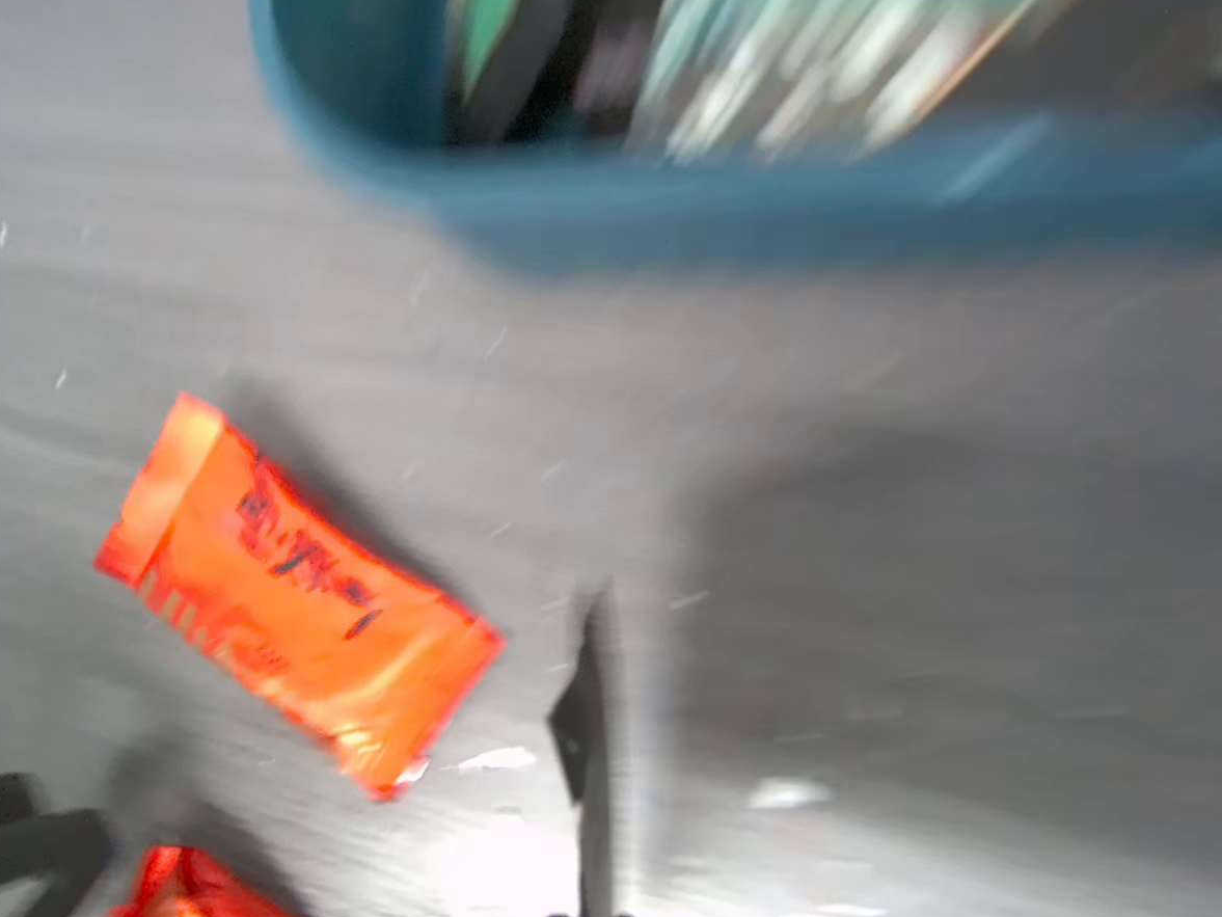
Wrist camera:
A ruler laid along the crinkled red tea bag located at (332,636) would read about 0.110 meters.
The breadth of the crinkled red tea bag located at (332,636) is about 0.045 meters.
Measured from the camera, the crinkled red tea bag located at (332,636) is 0.178 meters away.
